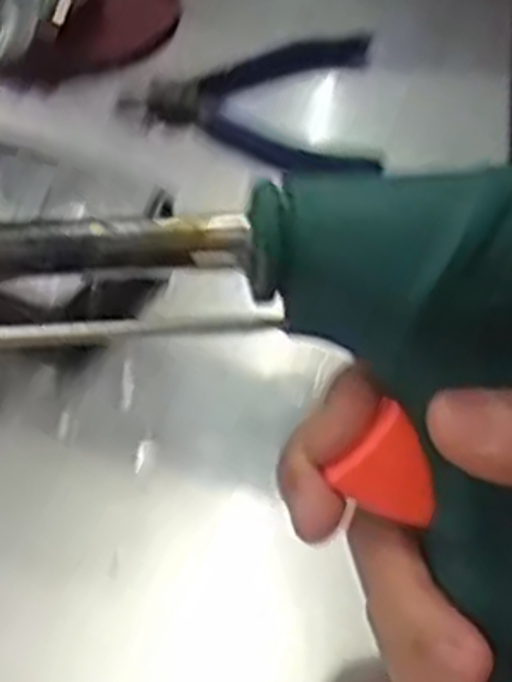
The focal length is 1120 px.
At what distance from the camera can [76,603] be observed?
1.392ft

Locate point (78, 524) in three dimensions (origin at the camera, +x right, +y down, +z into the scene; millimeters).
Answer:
(-67, 69, 416)

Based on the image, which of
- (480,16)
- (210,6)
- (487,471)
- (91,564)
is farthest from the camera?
(210,6)

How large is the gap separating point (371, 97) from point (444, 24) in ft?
0.284

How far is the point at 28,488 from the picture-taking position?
0.411 metres

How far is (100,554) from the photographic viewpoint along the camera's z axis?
41.9 cm

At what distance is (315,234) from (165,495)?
18.7 centimetres

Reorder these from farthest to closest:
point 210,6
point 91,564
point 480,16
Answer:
point 210,6 > point 480,16 > point 91,564

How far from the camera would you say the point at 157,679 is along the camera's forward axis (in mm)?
433

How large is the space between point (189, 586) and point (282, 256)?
0.686 feet

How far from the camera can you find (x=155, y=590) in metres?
0.423

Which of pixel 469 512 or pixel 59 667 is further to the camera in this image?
pixel 59 667

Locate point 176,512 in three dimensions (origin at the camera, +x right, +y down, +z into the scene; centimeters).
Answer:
(-3.0, 6.4, 41.1)

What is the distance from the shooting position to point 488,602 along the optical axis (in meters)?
0.254

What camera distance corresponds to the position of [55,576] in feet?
1.382

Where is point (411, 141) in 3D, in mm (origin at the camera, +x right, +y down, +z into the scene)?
(111, -141, 829)

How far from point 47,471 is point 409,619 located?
19.2 cm

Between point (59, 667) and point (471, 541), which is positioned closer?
point (471, 541)

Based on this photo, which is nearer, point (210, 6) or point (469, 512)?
point (469, 512)

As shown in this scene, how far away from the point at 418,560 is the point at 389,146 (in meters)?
0.609

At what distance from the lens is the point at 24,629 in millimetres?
426

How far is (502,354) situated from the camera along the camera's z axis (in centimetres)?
24.4
